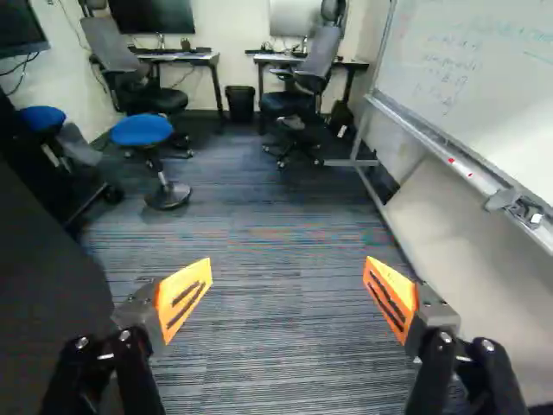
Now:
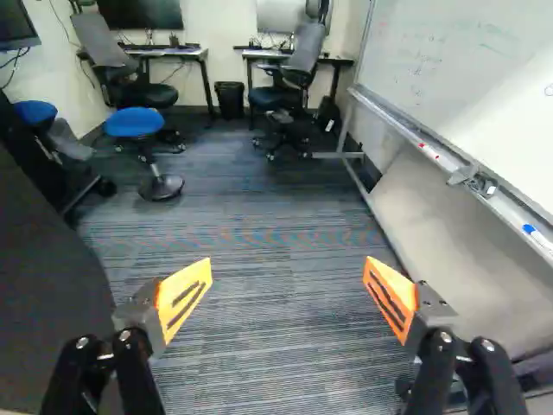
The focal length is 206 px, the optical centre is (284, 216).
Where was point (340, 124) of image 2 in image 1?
[353, 130]
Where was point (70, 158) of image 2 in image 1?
[80, 163]
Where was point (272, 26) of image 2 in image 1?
[285, 29]
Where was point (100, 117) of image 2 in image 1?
[110, 122]
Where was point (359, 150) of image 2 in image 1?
[374, 157]
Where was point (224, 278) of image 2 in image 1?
[229, 293]
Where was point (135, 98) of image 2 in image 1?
[144, 104]
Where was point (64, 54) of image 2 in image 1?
[75, 58]
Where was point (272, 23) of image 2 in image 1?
[285, 26]
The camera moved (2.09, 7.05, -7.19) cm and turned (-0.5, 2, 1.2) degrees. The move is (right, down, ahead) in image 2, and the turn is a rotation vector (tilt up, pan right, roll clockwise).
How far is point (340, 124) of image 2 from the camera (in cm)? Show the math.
Same point in image 1: (353, 130)
Lens distortion: small
Corrected for the turn = (353, 130) rotated by (0.5, -2, -1.2) degrees = (344, 127)
Disparity in x = 344 - 340 = 4 px, too small to triangulate
Estimated depth ≈ 263.0 cm
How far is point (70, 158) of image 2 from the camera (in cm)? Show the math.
Same point in image 1: (80, 163)
Lens distortion: small
Corrected for the turn = (80, 163) rotated by (0.5, -2, -1.2) degrees = (64, 164)
Disparity in x = 64 - 70 = -6 px, too small to triangulate
Estimated depth ≈ 180.2 cm
